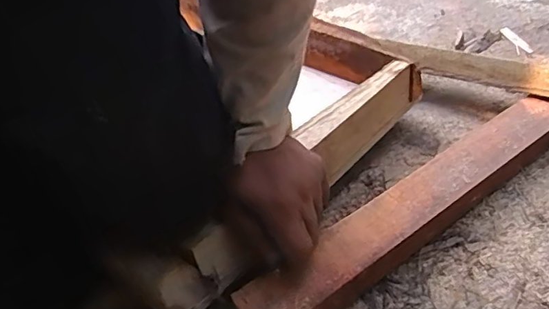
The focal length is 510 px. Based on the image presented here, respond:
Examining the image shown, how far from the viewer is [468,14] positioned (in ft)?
2.92

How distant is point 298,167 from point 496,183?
246 millimetres

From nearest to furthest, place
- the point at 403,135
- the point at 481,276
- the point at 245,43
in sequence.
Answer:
1. the point at 245,43
2. the point at 481,276
3. the point at 403,135

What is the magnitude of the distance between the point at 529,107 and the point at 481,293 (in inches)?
10.40

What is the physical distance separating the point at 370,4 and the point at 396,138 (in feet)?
1.34

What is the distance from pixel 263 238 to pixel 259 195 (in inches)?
1.57

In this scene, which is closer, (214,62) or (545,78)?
(214,62)

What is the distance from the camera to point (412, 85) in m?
0.62

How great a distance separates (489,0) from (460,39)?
16.9 centimetres

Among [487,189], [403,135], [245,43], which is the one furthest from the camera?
[403,135]

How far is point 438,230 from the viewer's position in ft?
1.68

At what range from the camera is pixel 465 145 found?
1.836 ft

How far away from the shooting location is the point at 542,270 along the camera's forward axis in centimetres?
45.5

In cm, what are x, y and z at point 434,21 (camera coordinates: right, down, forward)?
(28.1, -23.2, 88.6)

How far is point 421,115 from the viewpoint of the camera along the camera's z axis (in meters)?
0.69

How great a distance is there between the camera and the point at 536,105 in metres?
0.59

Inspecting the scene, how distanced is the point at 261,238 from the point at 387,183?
204 millimetres

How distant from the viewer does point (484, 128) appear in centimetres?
58.2

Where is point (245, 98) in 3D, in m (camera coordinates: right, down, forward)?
(-0.019, -0.042, 0.424)

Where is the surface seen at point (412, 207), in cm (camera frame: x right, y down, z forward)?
(13.8, 5.3, 49.7)

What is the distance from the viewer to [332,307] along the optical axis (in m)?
0.46

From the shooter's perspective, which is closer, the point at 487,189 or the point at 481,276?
the point at 481,276

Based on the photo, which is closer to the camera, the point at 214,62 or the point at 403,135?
the point at 214,62
